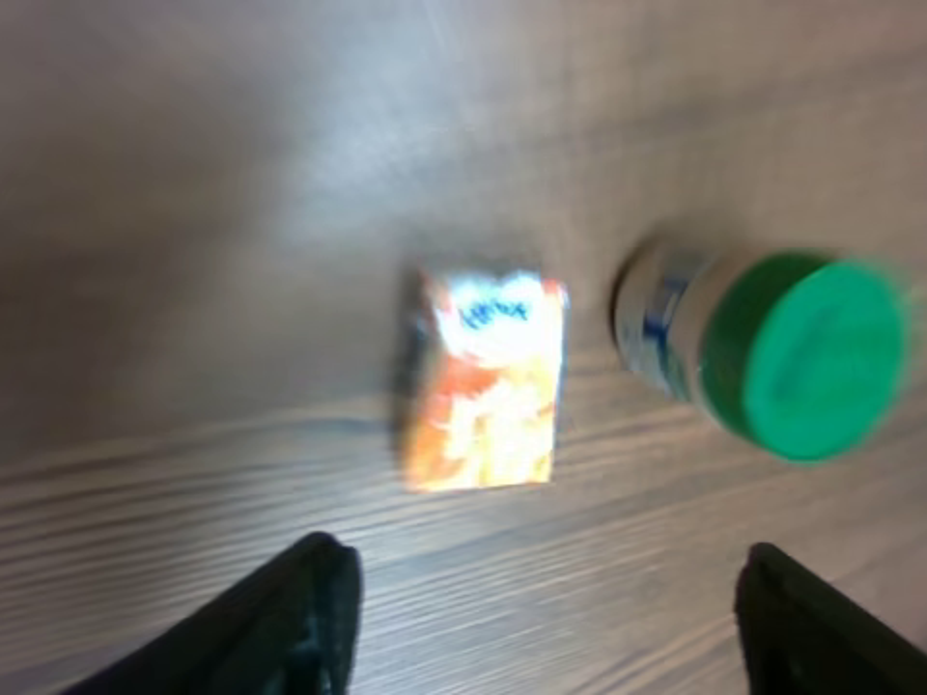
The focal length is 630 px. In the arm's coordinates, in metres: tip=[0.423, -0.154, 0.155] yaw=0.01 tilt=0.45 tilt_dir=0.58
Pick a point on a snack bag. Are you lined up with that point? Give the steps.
Snack bag: at (477, 441)
Going straight down, the gripper lands at: (387, 355)
Error right in the image ~ 0.027 m
Error up in the image ~ -0.027 m
Image right, in the arm's axes = (cos(yaw), sin(yaw)) = (cos(0.01), sin(0.01)) = (1.000, 0.010)
Image up, in the arm's axes = (-sin(yaw), cos(yaw)) = (-0.010, 1.000)
Move = error right * image right + error up * image up = 0.027 * (1.000, 0.010) + (-0.027) * (-0.010, 1.000) = (0.027, -0.027) m
New position = tip + move = (0.423, -0.154) + (0.027, -0.027) = (0.450, -0.181) m
Distance to move = sqrt(0.027**2 + (-0.027)**2) = 0.038 m
Lined up (within 0.02 m)? 0.038 >= 0.02, so no
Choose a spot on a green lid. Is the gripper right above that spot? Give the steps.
Green lid: at (804, 336)
Going straight down, the gripper lands at: (387, 355)
Error right in the image ~ 0.117 m
Error up in the image ~ 0.016 m
Image right, in the arm's axes = (cos(yaw), sin(yaw)) = (cos(0.01), sin(0.01)) = (1.000, 0.010)
Image up, in the arm's axes = (-sin(yaw), cos(yaw)) = (-0.010, 1.000)
Move = error right * image right + error up * image up = 0.117 * (1.000, 0.010) + 0.016 * (-0.010, 1.000) = (0.117, 0.017) m
New position = tip + move = (0.423, -0.154) + (0.117, 0.017) = (0.540, -0.137) m
Distance to move = sqrt(0.117**2 + 0.017**2) = 0.118 m
Lined up (within 0.02 m)? 0.118 >= 0.02, so no
